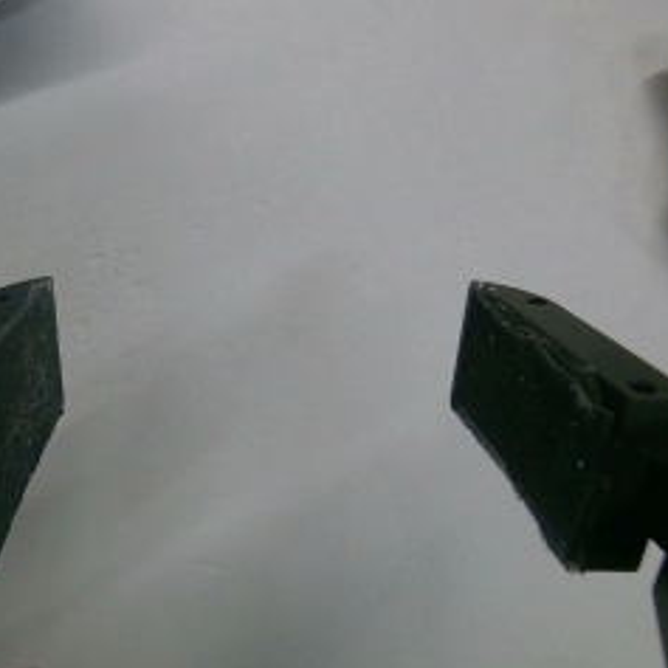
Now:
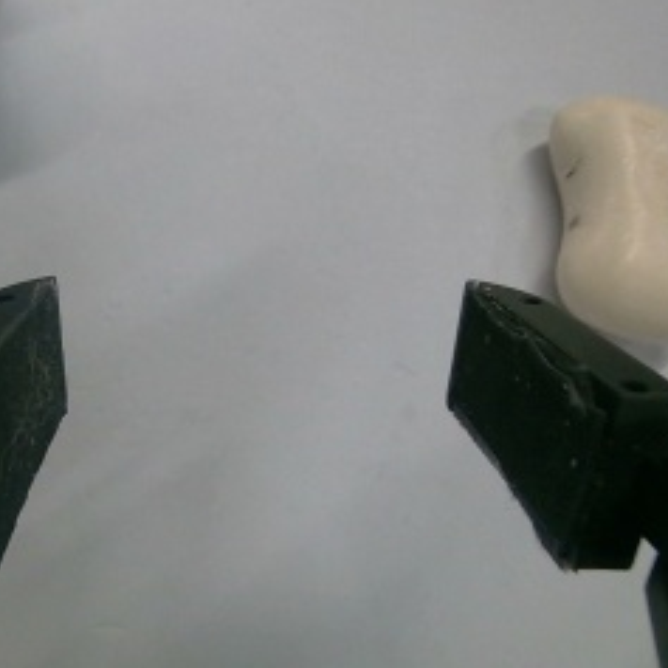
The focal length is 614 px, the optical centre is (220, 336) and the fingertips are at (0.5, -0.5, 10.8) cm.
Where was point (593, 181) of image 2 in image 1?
out of view
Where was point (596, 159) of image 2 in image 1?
out of view
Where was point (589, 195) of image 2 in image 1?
out of view
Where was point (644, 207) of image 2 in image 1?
out of view
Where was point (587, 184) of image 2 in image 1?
out of view
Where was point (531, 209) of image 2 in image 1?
[653, 138]
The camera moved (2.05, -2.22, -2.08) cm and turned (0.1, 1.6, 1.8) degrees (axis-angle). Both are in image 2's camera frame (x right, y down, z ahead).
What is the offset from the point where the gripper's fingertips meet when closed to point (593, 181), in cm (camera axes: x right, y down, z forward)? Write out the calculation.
Match in image 1: out of view, so can't triangulate
Depth ≈ 20.4 cm
Right of the camera = (x - centre x) · depth / focal length = (593 - 220) · 20.4 / 614 = 12.4 cm
Down from the camera = (y - centre y) · depth / focal length = (181 - 336) · 20.4 / 614 = -5.1 cm
From the fingertips = (right, down, depth) - fingertips = (12.4, -5.1, 20.4) - (0.5, -0.5, 10.8) = (11.9, -4.6, 9.6) cm
Between the fingers? no
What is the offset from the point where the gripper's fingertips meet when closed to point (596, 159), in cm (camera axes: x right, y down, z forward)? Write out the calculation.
Match in image 1: out of view, so can't triangulate
Depth ≈ 20.6 cm
Right of the camera = (x - centre x) · depth / focal length = (596 - 220) · 20.6 / 614 = 12.6 cm
Down from the camera = (y - centre y) · depth / focal length = (159 - 336) · 20.6 / 614 = -5.9 cm
From the fingertips = (right, down, depth) - fingertips = (12.6, -5.9, 20.6) - (0.5, -0.5, 10.8) = (12.1, -5.4, 9.8) cm
Between the fingers? no
